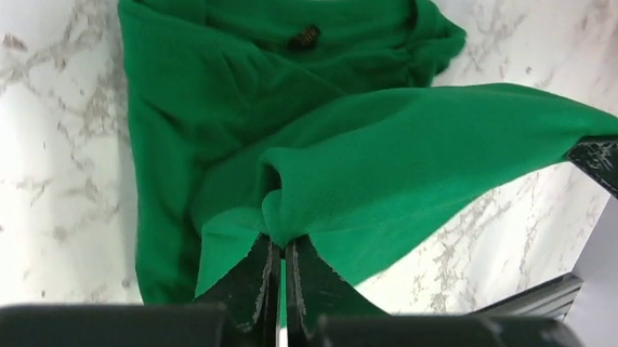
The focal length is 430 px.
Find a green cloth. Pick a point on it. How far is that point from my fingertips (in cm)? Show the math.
Where the fingertips would meet: pixel (282, 227), depth ≈ 14.9 cm
Green cloth: pixel (311, 124), depth ≈ 23.0 cm
Ahead = object depth - fingertip depth = 23.0 - 14.9 = 8.1 cm
Right of the fingertips ≈ 1.5 cm
Down from the fingertips ≈ -4.6 cm
Total distance = √(ahead² + right² + down²) = √(8.1² + 1.5² + (-4.6)²) = 9.4 cm
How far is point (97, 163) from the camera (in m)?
0.219
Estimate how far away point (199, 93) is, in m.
0.212
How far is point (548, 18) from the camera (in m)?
0.362
